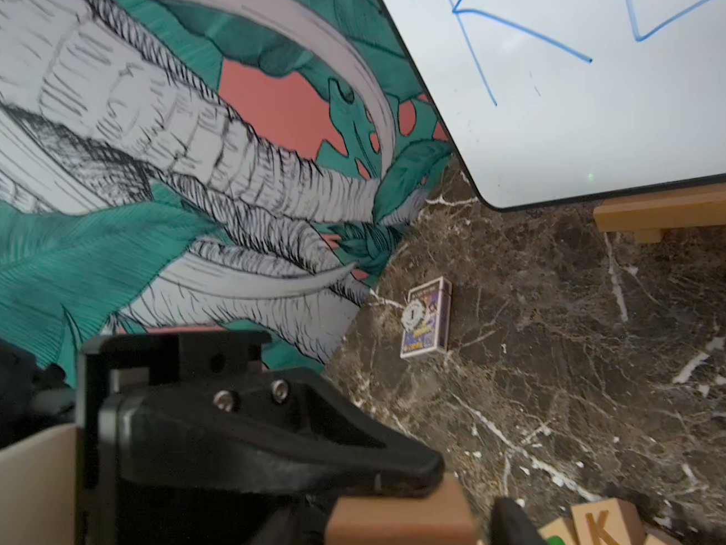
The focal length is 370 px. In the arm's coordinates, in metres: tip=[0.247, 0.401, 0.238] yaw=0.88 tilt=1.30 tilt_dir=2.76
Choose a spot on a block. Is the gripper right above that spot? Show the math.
Block: at (609, 527)
Spot straight below the gripper: (396, 508)
Offset right in the image ≈ -0.021 m (measured parallel to the ground, though from here the point appears right of the landing spot)
Offset up in the image ≈ 0.023 m (measured parallel to the ground, though from here the point appears below the landing spot)
Image right, in the arm's axes = (cos(yaw), sin(yaw)) = (cos(0.88), sin(0.88)) = (0.637, 0.771)
Image up, in the arm's axes = (-sin(yaw), cos(yaw)) = (-0.771, 0.637)
Move = offset right · image right + offset up · image up = -0.021 · (0.637, 0.771) + 0.023 · (-0.771, 0.637) = (-0.031, -0.002) m
New position = tip + move = (0.247, 0.401) + (-0.031, -0.002) = (0.216, 0.399) m
Distance to move = √((-0.031)² + (-0.002)²) = 0.031 m
Lined up (within 0.02 m)? 0.031 ≥ 0.02, so no
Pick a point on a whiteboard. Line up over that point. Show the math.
Whiteboard: at (613, 69)
Spot straight below the gripper: (396, 508)
Offset right in the image ≈ 0.099 m
Offset up in the image ≈ 0.224 m
Image right, in the arm's axes = (cos(yaw), sin(yaw)) = (cos(0.88), sin(0.88)) = (0.637, 0.771)
Image up, in the arm's axes = (-sin(yaw), cos(yaw)) = (-0.771, 0.637)
Move = offset right · image right + offset up · image up = 0.099 · (0.637, 0.771) + 0.224 · (-0.771, 0.637) = (-0.110, 0.219) m
New position = tip + move = (0.247, 0.401) + (-0.110, 0.219) = (0.137, 0.620) m
Distance to move = √((-0.110)² + 0.219²) = 0.245 m
Lined up before the move (within 0.02 m)? 0.245 ≥ 0.02, so no
